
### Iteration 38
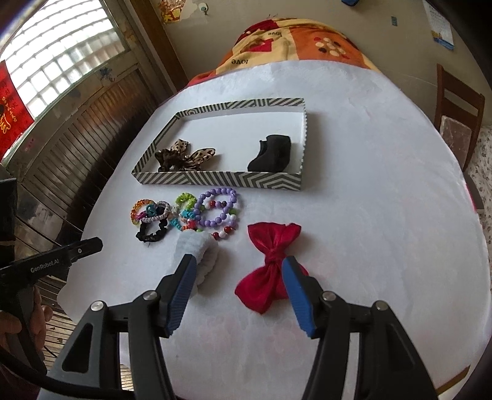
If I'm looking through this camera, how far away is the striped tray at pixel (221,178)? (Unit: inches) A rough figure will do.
~11 inches.

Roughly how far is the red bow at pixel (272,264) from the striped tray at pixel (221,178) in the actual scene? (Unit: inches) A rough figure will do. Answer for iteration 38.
~6 inches.

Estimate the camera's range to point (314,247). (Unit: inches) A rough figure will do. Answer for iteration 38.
~8 inches.


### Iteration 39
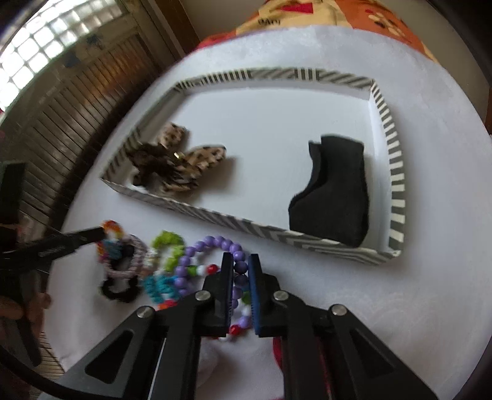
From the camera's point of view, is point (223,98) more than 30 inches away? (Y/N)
N.

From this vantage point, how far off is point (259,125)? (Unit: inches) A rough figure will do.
~8 inches.

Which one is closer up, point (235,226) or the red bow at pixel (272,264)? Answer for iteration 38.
The red bow at pixel (272,264).

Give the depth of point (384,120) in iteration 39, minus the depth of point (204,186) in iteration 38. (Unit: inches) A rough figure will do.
-7 inches.

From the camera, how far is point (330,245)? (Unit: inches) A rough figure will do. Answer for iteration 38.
~8 inches.

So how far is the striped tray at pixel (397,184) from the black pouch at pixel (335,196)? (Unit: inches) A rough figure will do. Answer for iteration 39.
~2 inches.

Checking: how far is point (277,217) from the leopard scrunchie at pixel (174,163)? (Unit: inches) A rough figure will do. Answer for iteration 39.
~5 inches.

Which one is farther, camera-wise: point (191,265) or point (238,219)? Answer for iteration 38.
Point (238,219).

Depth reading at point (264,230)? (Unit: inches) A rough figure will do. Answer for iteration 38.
~9 inches.

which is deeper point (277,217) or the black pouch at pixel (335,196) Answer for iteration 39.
Point (277,217).

